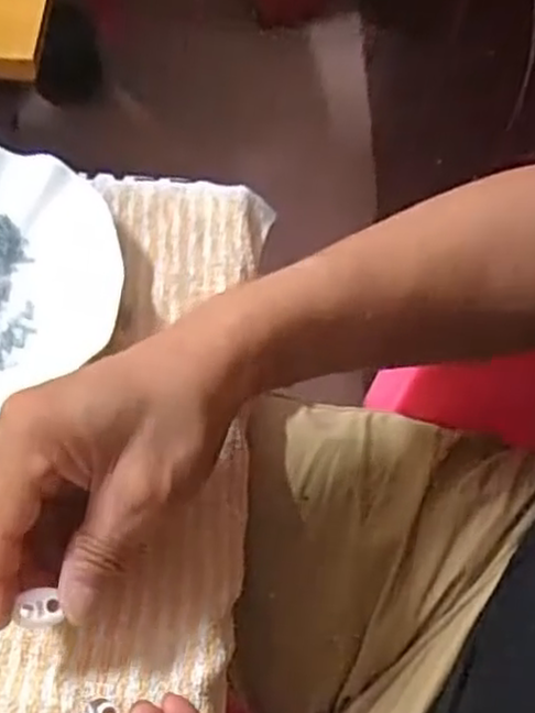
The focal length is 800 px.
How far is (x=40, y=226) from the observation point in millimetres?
437

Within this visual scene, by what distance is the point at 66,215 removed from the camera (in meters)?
0.435

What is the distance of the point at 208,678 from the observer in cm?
31.7

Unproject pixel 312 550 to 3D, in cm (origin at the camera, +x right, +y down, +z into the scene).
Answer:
(2.5, 10.9, 43.7)

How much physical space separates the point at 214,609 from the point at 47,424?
12.5cm

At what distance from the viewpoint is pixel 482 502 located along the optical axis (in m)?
0.418

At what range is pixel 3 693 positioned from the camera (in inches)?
11.86

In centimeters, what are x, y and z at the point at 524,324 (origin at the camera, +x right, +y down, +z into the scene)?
(11.6, -1.0, 39.8)

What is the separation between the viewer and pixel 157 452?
289mm

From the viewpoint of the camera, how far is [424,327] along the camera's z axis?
0.387 m

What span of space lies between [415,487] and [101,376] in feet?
0.638

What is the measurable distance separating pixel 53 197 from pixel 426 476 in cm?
24.5

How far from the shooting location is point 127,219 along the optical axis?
46.2cm

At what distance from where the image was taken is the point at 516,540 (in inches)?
16.39

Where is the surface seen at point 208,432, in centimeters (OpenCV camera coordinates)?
(-2.2, 3.0, 30.0)
